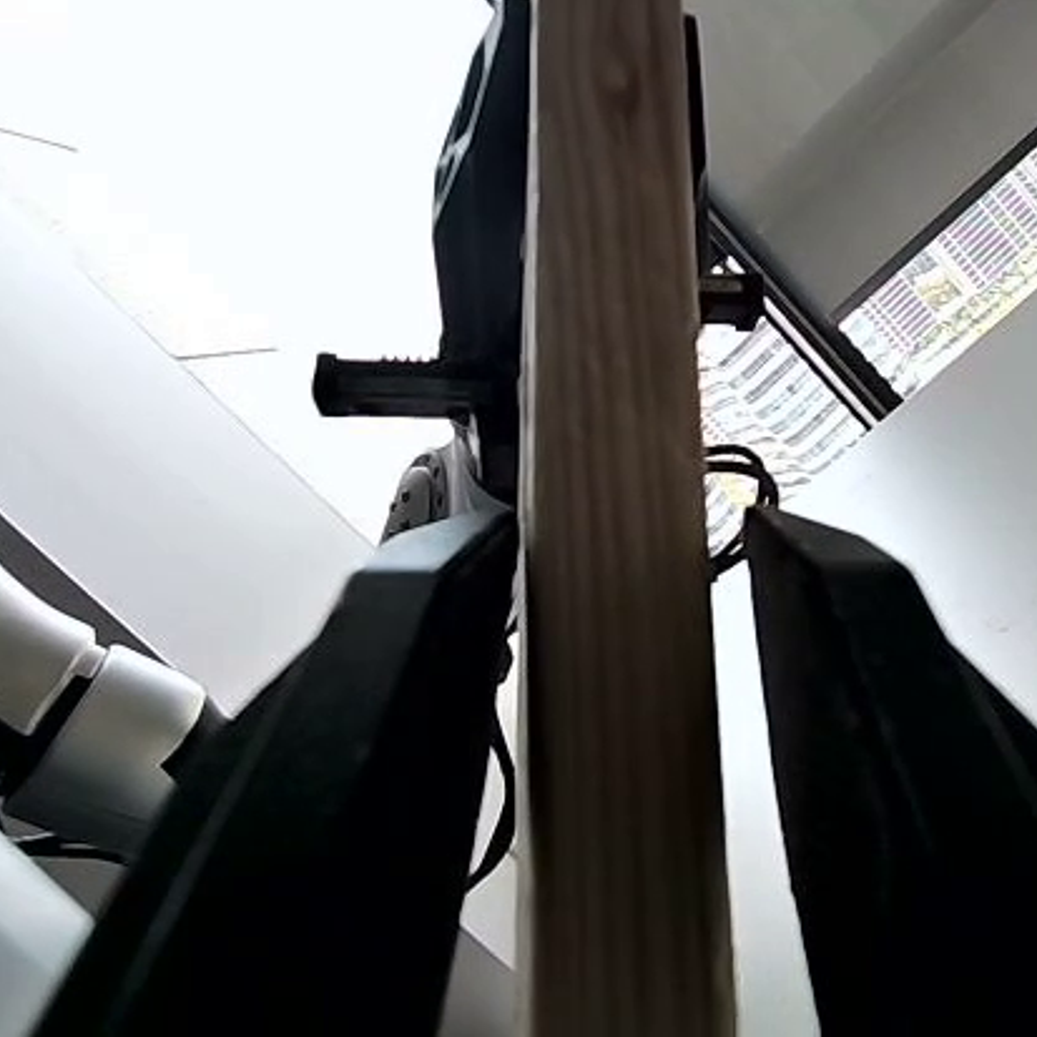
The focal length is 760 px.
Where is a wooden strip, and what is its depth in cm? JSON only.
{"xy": [621, 910], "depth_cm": 8.3}
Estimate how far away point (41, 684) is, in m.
0.296
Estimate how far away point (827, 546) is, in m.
0.088
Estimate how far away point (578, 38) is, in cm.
10.9
